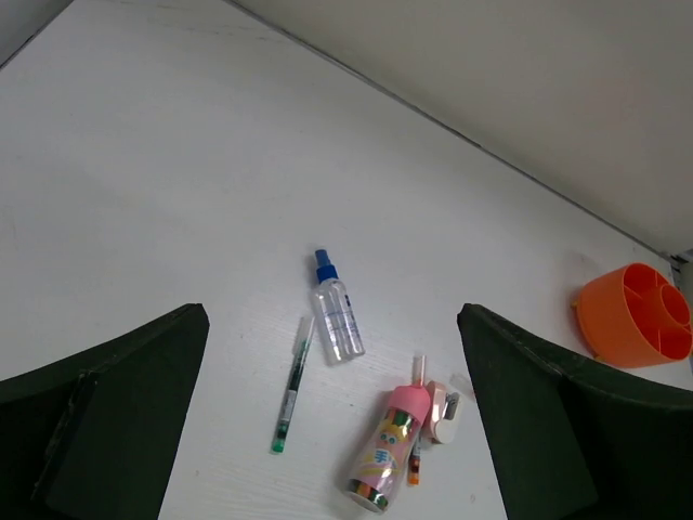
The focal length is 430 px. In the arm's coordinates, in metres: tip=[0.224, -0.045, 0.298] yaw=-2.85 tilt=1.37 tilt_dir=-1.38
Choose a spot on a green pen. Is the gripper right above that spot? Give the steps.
Green pen: pixel (304, 338)
Spot straight below the gripper: (211, 413)
Offset right in the image ≈ 0.087 m
Offset up in the image ≈ 0.080 m
Image right, in the arm's axes = (cos(yaw), sin(yaw)) = (cos(-2.85), sin(-2.85)) = (-0.958, -0.287)
Image up, in the arm's axes = (-sin(yaw), cos(yaw)) = (0.287, -0.958)
Move = offset right × image right + offset up × image up = 0.087 × (-0.958, -0.287) + 0.080 × (0.287, -0.958) = (-0.060, -0.102) m
Target = tip + move = (0.224, -0.045) + (-0.060, -0.102) = (0.164, -0.147) m
Length of the move = √((-0.060)² + (-0.102)²) = 0.118 m
Lined up (within 0.02 m)? 0.118 ≥ 0.02, so no
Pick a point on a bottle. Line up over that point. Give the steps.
Bottle: pixel (338, 327)
Spot straight below the gripper: (211, 413)
Offset right in the image ≈ 0.117 m
Offset up in the image ≈ 0.090 m
Image right, in the arm's axes = (cos(yaw), sin(yaw)) = (cos(-2.85), sin(-2.85)) = (-0.958, -0.287)
Image up, in the arm's axes = (-sin(yaw), cos(yaw)) = (0.287, -0.958)
Move = offset right × image right + offset up × image up = 0.117 × (-0.958, -0.287) + 0.090 × (0.287, -0.958) = (-0.086, -0.120) m
Target = tip + move = (0.224, -0.045) + (-0.086, -0.120) = (0.138, -0.165) m
Length of the move = √((-0.086)² + (-0.120)²) = 0.148 m
Lined up to begin with (within 0.02 m)? 0.148 ≥ 0.02, so no
